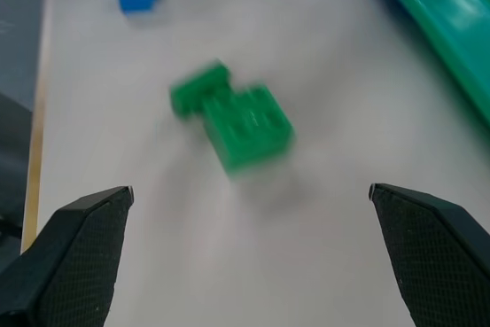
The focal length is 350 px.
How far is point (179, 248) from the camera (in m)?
0.143
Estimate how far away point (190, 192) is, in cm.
15.9
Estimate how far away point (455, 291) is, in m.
0.067
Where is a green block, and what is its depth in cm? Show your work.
Pixel: (248, 128)
Edge pixels: (210, 138), (282, 112)
Size in pixels = √((282 - 210)² + (138 - 112)²) = 77 px
Actual size ≈ 3.6 cm
Distance from the camera = focal length · actual size / size in pixels = 350 · 3.6 / 77 = 16.4 cm
